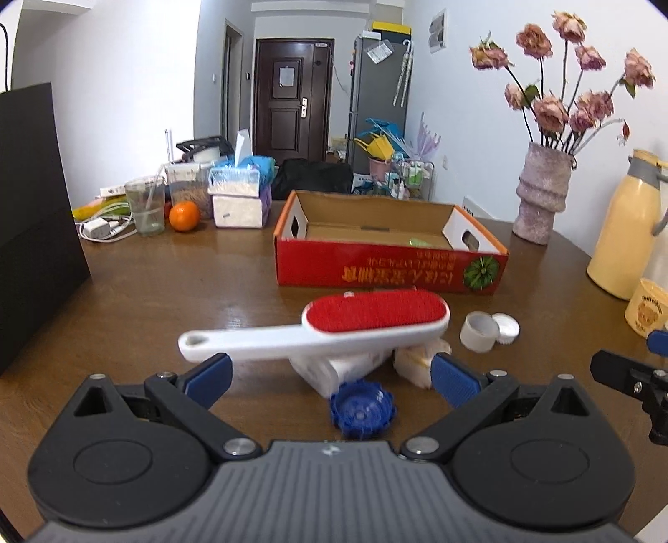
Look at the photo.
What's the spatial distance between the spot at pixel (185,105) and the spot at pixel (248,94)?
A) 7.9 m
B) 4.0 m
C) 2.0 m
D) 15.8 m
-> C)
The spot at pixel (590,340) is it farther from camera than the spot at pixel (185,105)?
A) No
B) Yes
-> A)
Who's closer to the camera, the spot at pixel (417,62) or the spot at pixel (248,94)?
A) the spot at pixel (417,62)
B) the spot at pixel (248,94)
-> A)
Compared with the spot at pixel (244,311), is the spot at pixel (399,133) closer to the camera?
A) No
B) Yes
-> A)
What distance separates the spot at pixel (454,36) from the camera?
A) 2.8 m
B) 0.8 m
C) 1.5 m
-> C)
